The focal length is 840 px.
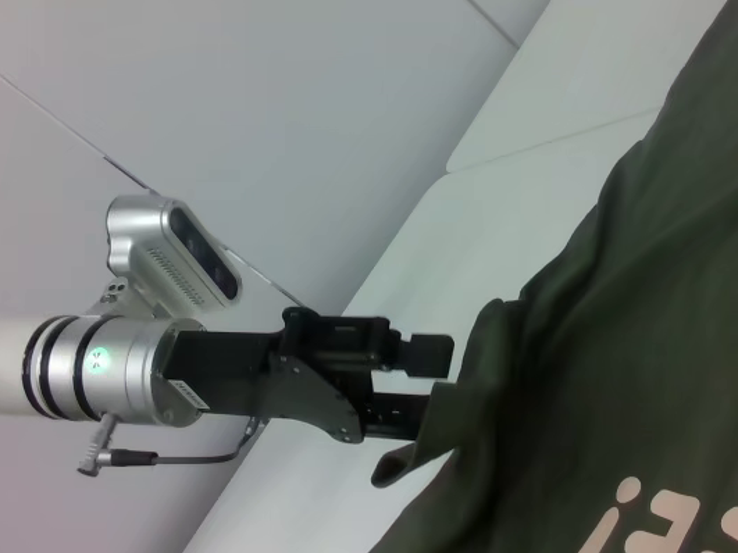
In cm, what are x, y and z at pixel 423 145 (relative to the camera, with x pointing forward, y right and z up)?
(101.0, 6.5, 15.8)

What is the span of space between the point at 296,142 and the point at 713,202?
58.4 centimetres

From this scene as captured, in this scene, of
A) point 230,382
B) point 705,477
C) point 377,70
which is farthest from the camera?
point 377,70

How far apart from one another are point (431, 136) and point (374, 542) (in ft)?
1.899

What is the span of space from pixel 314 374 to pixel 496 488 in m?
0.120

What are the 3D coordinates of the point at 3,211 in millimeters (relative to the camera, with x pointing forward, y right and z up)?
(849, -363, 64)

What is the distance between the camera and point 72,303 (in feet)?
2.882

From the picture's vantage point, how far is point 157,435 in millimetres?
912

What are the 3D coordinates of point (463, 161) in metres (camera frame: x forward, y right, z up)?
(0.905, 0.102, 0.124)

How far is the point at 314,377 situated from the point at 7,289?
0.546m

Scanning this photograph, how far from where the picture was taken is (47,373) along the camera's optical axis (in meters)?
0.459

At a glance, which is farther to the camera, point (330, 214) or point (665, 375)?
point (330, 214)

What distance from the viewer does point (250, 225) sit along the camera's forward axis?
0.943m

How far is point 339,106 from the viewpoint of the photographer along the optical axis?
0.969 m

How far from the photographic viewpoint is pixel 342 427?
46.2cm

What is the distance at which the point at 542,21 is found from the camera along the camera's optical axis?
3.301 ft

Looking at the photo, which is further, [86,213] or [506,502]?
[86,213]

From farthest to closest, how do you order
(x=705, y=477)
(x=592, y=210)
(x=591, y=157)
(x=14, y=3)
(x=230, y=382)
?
(x=14, y=3) → (x=591, y=157) → (x=592, y=210) → (x=230, y=382) → (x=705, y=477)

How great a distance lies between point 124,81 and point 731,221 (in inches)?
25.65

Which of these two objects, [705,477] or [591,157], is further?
[591,157]

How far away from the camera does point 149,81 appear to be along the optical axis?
891mm

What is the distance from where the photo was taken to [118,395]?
1.475 ft

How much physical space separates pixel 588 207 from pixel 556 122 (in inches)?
7.10
